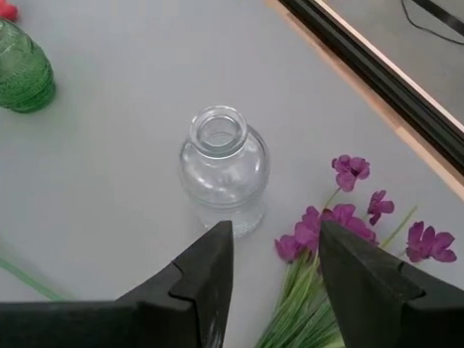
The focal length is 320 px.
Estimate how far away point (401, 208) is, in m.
0.299
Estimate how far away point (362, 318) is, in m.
0.073
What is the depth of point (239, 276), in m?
0.277
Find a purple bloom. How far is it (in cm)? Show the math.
Pixel: (351, 167)
Endpoints: (350, 157), (350, 190)
Apparent size = 190 - 157 = 33 px
True size ≈ 2.7 cm
Distance = focal length × true size / apparent size = 320 × 2.7 / 33 = 26.2 cm
